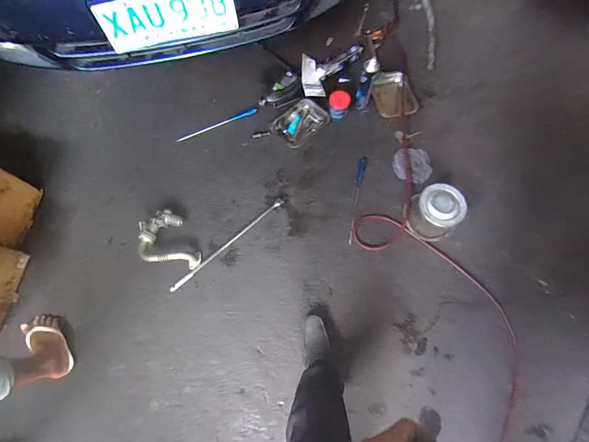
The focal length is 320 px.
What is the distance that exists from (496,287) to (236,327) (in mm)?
1206

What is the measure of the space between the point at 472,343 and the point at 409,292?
28.0 centimetres

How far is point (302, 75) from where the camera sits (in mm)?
1518

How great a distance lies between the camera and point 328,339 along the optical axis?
119.2 centimetres

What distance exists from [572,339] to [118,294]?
1799 millimetres

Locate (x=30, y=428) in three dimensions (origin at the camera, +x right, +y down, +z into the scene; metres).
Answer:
(-0.924, 0.727, 1.130)

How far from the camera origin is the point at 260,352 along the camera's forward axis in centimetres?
120.3

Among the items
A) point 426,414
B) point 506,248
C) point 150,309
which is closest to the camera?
point 426,414

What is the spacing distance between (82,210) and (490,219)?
1.785m

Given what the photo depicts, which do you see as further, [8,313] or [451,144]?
[451,144]

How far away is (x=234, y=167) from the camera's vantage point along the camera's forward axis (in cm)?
143.1

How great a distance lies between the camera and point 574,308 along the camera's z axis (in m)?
1.247

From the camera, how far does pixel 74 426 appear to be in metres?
1.158

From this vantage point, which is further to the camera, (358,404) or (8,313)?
(8,313)

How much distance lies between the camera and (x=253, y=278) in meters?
1.267

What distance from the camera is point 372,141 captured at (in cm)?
145.3

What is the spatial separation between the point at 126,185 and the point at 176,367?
0.805m

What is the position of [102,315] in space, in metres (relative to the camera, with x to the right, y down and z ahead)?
(-0.730, 0.360, 1.227)

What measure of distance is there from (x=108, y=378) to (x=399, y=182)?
1.372 meters

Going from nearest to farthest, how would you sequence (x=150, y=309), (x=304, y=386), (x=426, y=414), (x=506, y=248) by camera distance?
(x=304, y=386), (x=426, y=414), (x=150, y=309), (x=506, y=248)

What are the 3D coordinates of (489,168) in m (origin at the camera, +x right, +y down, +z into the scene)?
(0.848, -0.227, 1.401)

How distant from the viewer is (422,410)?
1.115 metres
